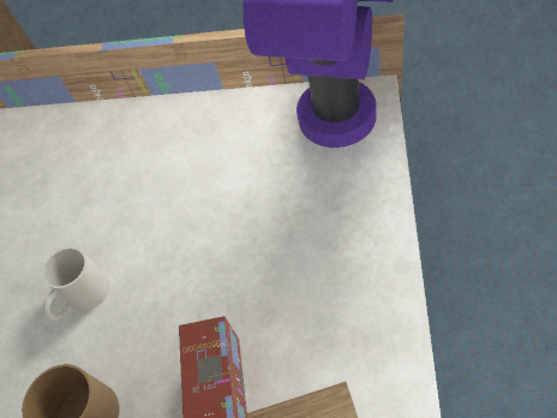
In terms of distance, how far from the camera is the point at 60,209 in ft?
3.206

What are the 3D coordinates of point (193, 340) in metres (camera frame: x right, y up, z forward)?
(-0.107, -0.166, 0.717)

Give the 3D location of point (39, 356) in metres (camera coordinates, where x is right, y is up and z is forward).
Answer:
(-0.350, -0.215, 0.838)

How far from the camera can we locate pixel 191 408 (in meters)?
0.672

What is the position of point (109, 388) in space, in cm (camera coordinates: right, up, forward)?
(-23.1, -24.6, 78.3)

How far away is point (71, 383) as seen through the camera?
779mm

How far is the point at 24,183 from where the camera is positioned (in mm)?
1022

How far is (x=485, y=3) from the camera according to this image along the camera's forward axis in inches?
77.76

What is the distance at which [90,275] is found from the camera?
823mm

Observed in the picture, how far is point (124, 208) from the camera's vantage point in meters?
0.958

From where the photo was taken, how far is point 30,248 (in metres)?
0.944

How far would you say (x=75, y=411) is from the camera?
78.2cm

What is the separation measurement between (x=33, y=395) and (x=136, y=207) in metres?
0.339
